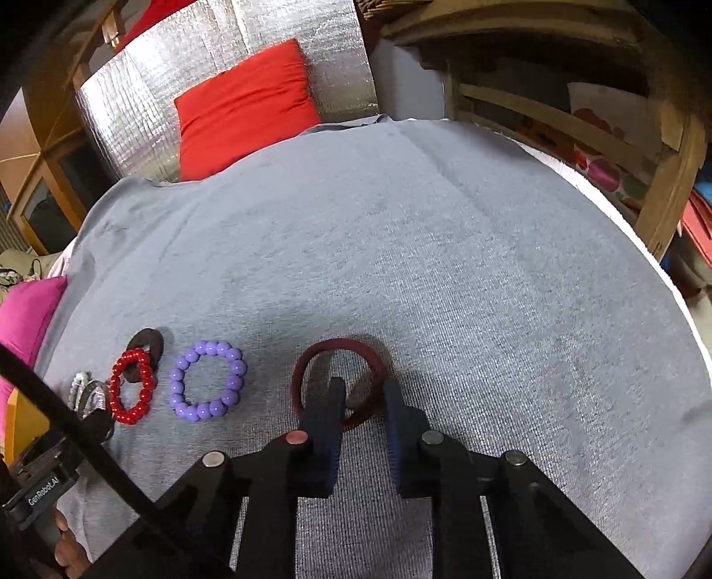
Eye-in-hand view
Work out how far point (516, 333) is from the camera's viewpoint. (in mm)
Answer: 128
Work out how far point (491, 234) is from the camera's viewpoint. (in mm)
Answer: 174
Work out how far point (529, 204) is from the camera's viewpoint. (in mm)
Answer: 192
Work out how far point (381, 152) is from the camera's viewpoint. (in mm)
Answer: 293
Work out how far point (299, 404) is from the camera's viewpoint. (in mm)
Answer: 129
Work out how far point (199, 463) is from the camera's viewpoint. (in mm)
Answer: 61
